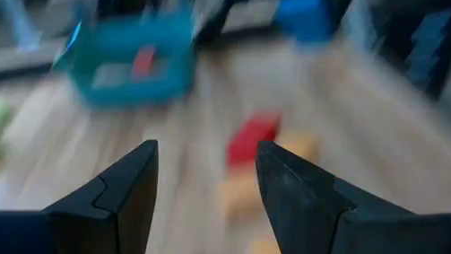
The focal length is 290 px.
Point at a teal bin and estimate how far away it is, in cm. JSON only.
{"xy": [105, 43], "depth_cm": 50.2}
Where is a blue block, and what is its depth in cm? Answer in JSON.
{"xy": [302, 16], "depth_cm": 21.7}
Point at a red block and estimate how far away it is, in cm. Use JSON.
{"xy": [260, 128], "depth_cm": 28.7}
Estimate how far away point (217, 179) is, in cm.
28.3
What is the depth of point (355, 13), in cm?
43.8
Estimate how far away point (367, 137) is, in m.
0.291
